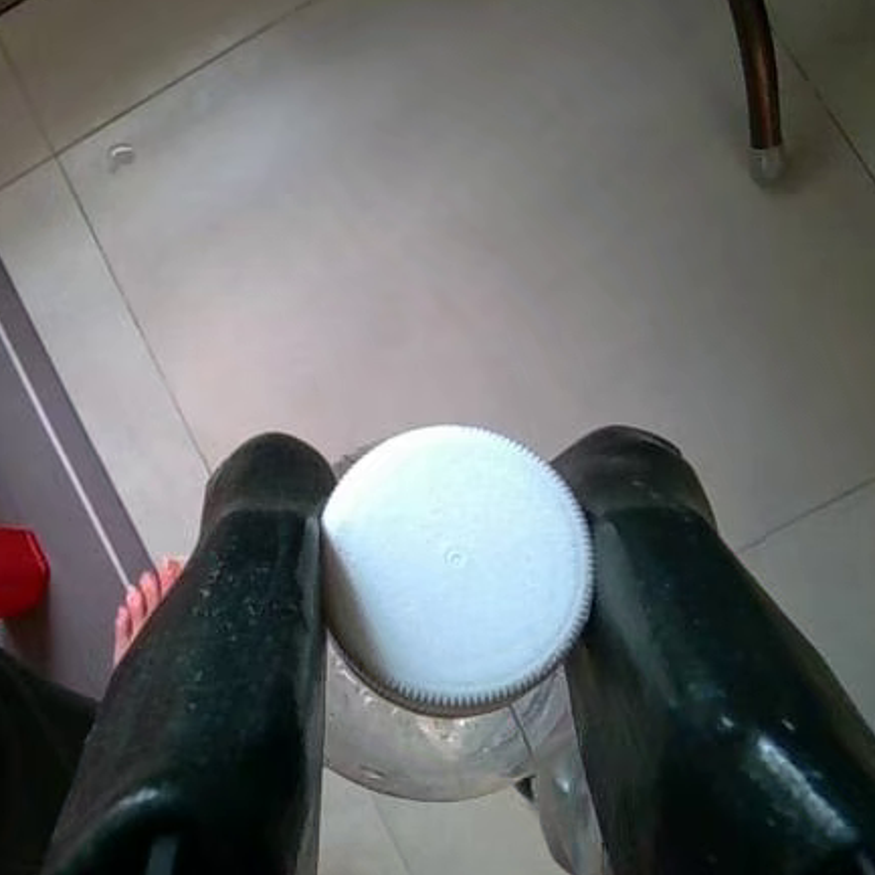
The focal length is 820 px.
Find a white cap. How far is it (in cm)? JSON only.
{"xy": [455, 534], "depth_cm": 7.8}
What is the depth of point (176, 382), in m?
0.712
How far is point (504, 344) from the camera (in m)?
0.666
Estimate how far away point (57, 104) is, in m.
0.764
